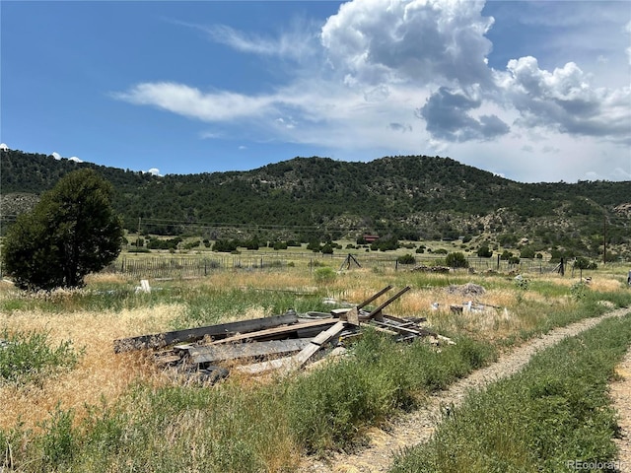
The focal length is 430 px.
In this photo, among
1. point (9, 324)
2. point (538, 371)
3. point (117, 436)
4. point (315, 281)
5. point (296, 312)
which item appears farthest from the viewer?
point (315, 281)

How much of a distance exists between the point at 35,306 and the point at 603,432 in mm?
13957

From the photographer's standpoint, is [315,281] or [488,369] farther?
[315,281]

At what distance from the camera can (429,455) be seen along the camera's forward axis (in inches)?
181

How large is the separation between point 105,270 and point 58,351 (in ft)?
93.7

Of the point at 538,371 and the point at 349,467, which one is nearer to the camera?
the point at 349,467

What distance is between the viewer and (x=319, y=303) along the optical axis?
15.6 m

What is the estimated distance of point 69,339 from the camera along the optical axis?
8.23 m

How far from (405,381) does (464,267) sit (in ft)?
135

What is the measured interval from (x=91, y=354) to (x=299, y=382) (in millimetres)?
3613

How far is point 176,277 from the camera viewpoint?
99.1 feet

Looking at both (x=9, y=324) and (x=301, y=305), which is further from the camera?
(x=301, y=305)

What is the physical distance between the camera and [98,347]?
25.6 ft

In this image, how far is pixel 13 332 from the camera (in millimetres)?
8820

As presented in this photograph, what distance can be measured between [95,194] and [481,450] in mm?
18451

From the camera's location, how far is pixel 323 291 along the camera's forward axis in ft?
73.4

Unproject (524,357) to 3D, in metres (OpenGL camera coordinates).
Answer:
(5.34, -3.09, -11.12)

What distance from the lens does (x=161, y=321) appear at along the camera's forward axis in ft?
36.2

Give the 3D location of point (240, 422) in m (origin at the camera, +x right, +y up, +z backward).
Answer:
(-0.91, -2.23, -5.22)

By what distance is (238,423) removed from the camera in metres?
5.20

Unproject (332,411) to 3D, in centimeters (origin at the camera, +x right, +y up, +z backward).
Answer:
(24, -244, -606)

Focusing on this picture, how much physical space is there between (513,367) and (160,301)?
1125cm

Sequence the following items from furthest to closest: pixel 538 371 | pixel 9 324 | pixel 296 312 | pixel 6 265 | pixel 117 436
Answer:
pixel 6 265 → pixel 296 312 → pixel 9 324 → pixel 538 371 → pixel 117 436
